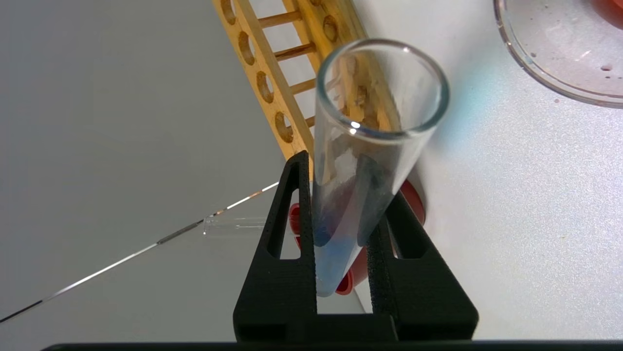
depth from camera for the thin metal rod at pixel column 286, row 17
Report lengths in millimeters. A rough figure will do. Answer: ~255 mm
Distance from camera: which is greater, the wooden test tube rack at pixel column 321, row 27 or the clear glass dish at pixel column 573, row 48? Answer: the wooden test tube rack
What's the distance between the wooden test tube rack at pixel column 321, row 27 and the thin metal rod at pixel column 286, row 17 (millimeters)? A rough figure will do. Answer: ~31 mm
